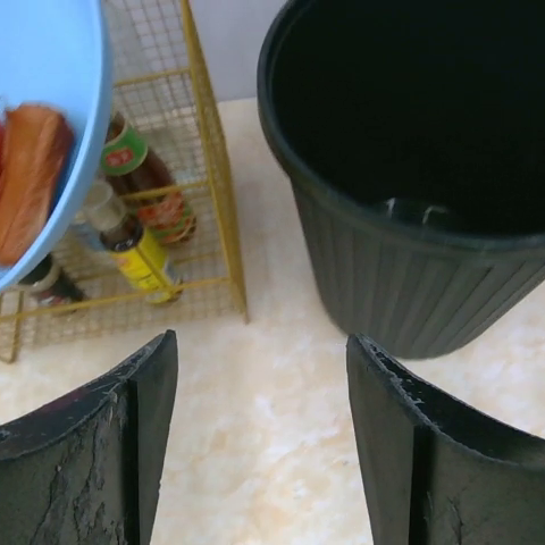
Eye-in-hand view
Bucketing x into two bins where bin 0 is the left half, which does the part of the black bin seen at <509, 114> fall in, column 1 or column 0? Answer: column 1
Tapping the smaller bottle seen at <141, 258> on its left edge sends it which way, away from the centre or toward the centre of the image? Answer: toward the centre
